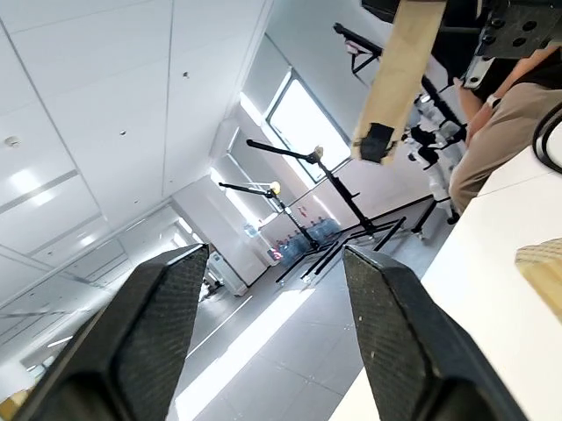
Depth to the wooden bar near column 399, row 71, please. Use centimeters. 15.2 cm
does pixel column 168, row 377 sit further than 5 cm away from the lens yes
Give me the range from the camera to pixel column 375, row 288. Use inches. 2.9 in
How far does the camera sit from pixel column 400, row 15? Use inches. 5.8 in
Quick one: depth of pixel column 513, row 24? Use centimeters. 13.8 cm
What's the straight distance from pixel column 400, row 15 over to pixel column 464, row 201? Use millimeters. 890 mm
